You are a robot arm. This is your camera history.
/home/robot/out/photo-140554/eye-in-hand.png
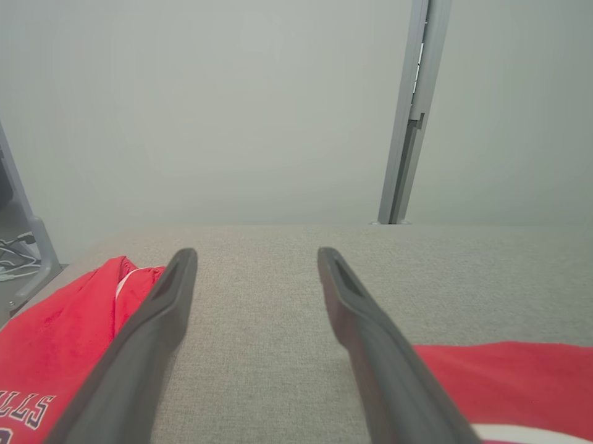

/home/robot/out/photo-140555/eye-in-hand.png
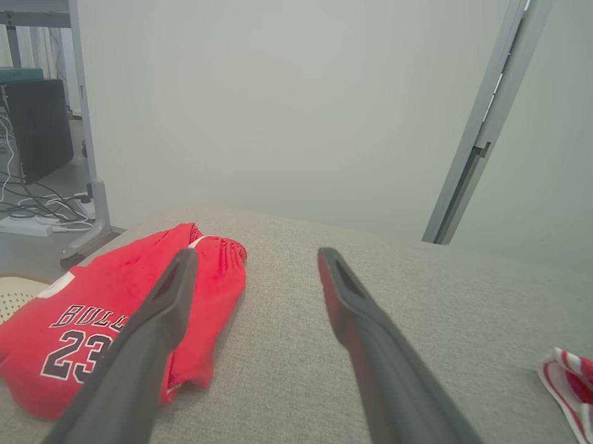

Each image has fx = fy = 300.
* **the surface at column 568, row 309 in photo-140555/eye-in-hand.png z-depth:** 37.0 centimeters
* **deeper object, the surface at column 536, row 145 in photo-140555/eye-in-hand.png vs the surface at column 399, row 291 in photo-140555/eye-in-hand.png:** the surface at column 536, row 145 in photo-140555/eye-in-hand.png
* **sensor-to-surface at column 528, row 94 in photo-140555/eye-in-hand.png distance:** 64.1 centimeters
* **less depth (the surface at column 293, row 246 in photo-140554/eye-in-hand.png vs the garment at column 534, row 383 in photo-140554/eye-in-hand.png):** the garment at column 534, row 383 in photo-140554/eye-in-hand.png
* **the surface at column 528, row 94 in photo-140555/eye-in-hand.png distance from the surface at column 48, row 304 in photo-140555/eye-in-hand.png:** 84.6 centimeters
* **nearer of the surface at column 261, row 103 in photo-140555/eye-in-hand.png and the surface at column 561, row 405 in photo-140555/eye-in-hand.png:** the surface at column 561, row 405 in photo-140555/eye-in-hand.png
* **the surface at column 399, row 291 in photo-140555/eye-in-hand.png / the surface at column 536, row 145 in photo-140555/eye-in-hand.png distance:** 55.9 centimeters
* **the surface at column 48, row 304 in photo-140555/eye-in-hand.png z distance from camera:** 21.7 centimeters
